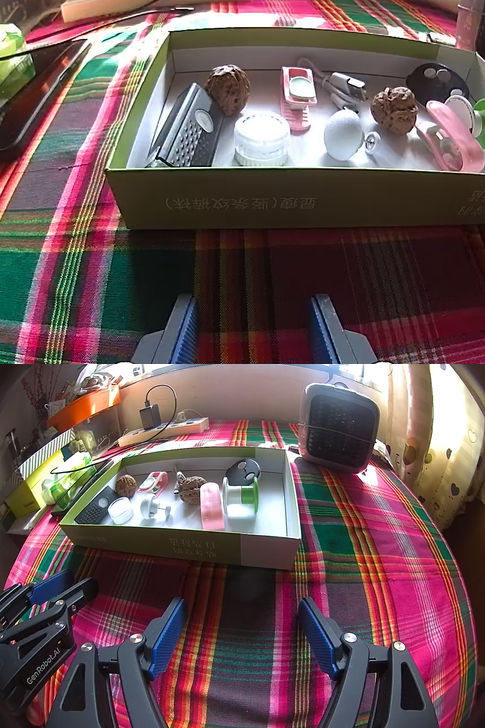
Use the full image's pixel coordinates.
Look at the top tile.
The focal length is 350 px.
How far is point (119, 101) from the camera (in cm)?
21.9
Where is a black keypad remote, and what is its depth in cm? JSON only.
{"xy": [191, 132], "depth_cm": 15.3}
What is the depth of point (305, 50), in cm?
22.6
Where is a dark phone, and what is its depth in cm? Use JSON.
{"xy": [21, 103], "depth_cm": 21.8}
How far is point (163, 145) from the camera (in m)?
0.138
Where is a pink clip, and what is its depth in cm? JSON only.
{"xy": [299, 98], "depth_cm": 17.8}
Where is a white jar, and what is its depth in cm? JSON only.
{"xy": [262, 140], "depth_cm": 16.0}
